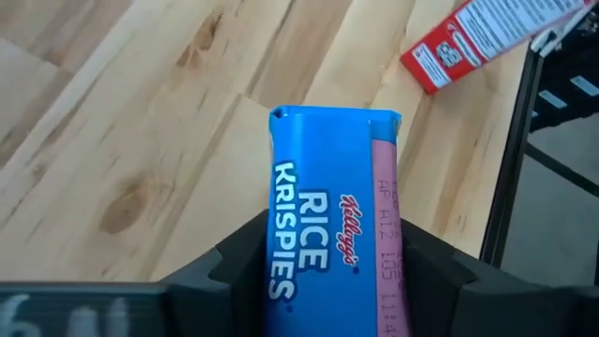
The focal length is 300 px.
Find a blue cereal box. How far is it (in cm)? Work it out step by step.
Position in the image: (333, 241)
Endpoints: (269, 221), (399, 221)
Span in the image = 399 - 269 = 130 px
Real span ≈ 3.4 cm
Distance from the camera = focal length * real span / span in the image = 300 * 3.4 / 130 = 7.8 cm
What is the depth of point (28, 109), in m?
0.173
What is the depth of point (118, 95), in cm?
18.9
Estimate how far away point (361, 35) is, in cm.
25.1
